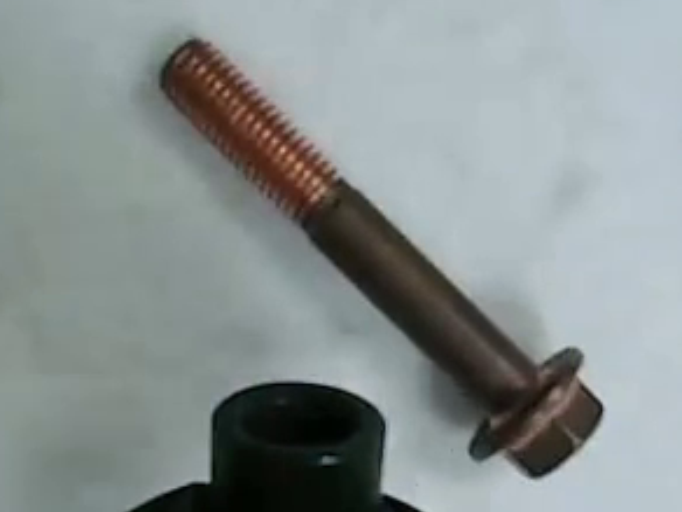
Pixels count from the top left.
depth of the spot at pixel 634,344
15.2 cm
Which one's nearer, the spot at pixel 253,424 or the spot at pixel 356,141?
the spot at pixel 253,424
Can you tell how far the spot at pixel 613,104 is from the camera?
15.3 cm
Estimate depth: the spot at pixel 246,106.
14.1 cm
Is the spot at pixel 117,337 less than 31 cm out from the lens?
yes
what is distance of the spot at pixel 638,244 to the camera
15.2 cm
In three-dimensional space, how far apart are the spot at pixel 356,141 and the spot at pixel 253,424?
4.6 cm
